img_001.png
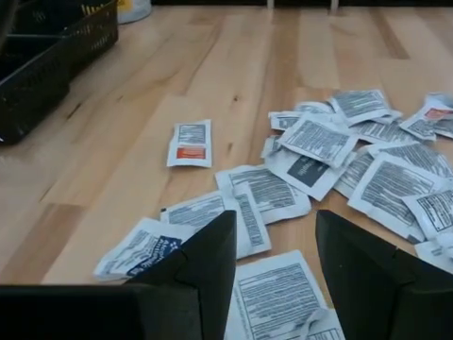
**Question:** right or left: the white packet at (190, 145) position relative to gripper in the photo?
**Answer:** left

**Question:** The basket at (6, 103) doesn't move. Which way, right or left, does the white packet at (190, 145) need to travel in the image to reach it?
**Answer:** left

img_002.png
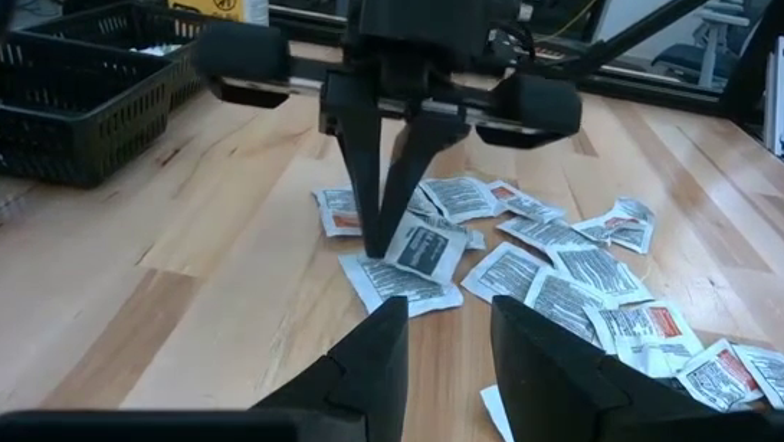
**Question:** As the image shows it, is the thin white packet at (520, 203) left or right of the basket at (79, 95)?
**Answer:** right

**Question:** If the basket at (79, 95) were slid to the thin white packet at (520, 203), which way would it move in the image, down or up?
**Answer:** down

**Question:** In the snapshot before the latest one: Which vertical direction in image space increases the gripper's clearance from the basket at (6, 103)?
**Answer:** down

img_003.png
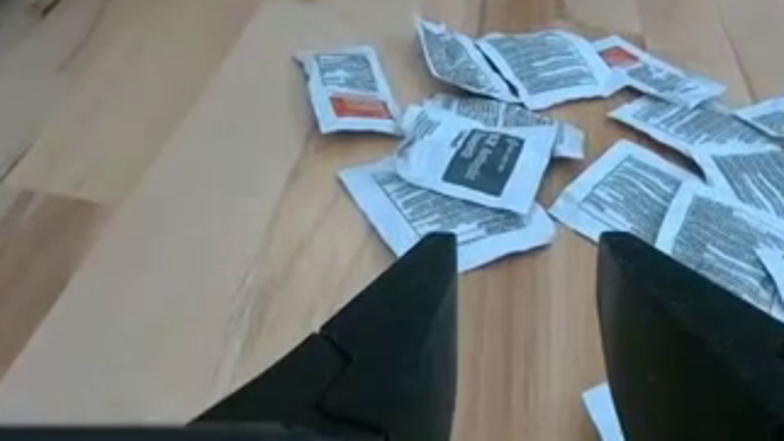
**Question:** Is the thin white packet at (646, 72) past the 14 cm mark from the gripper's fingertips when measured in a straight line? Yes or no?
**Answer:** Yes

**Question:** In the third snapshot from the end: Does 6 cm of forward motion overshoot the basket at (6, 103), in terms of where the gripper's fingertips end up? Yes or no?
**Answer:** No

